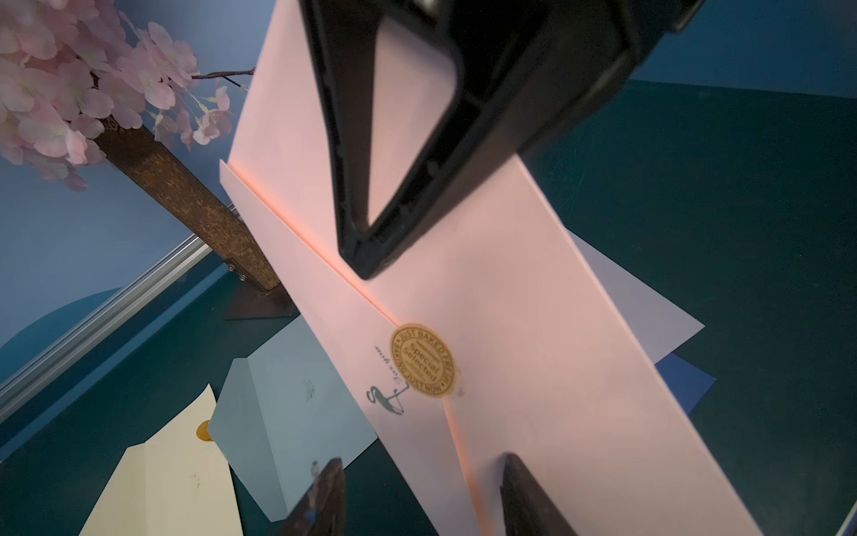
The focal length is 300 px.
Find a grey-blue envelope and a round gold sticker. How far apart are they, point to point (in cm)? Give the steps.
Grey-blue envelope: pixel (287, 408), depth ≈ 35.5 cm
Round gold sticker: pixel (422, 360), depth ≈ 10.9 cm
Offset across the image ≈ 19.1 cm
Depth offset = 35.5 − 10.9 = 24.6 cm
Distance = √(offset across the image² + depth offset²) = √(19.1² + 24.6²) = 31.1 cm
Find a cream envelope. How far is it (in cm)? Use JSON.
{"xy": [162, 487], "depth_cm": 35.3}
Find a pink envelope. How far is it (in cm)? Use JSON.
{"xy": [510, 325], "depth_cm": 8.3}
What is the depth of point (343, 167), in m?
0.094
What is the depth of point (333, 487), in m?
0.082
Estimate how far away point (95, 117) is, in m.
0.238
